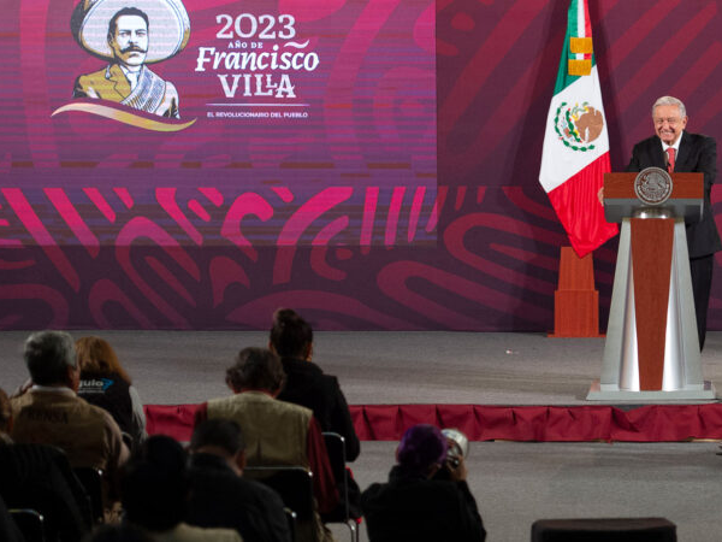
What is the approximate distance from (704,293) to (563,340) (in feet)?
14.5

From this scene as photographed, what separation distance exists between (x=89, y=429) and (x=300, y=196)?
12226mm

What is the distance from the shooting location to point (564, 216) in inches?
729

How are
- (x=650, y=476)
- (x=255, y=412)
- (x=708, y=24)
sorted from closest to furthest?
(x=255, y=412) < (x=650, y=476) < (x=708, y=24)

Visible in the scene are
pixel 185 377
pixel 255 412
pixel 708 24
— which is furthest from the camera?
pixel 708 24

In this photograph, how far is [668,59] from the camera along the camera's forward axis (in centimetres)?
1879

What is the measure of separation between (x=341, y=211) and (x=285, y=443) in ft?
39.8

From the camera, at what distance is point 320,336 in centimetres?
1867

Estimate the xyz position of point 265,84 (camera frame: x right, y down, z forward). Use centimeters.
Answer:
(-70, -136, 1897)

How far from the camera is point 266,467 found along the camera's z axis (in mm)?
6792

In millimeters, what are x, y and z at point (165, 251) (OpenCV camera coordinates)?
(-1450, -147, 19258)

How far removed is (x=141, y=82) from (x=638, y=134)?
12.0ft

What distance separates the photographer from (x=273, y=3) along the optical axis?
1898 centimetres

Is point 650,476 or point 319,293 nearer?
point 650,476

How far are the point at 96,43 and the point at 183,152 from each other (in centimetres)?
101

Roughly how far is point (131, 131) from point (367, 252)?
1948 mm

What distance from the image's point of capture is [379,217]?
19.1m

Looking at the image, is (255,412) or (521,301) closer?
(255,412)

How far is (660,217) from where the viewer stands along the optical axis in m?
12.0

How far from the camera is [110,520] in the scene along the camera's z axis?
24.2 feet

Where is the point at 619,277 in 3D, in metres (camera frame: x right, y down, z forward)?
(1.22, 0.03, 12.29)

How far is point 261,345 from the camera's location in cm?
1768

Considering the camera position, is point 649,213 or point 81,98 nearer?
point 649,213
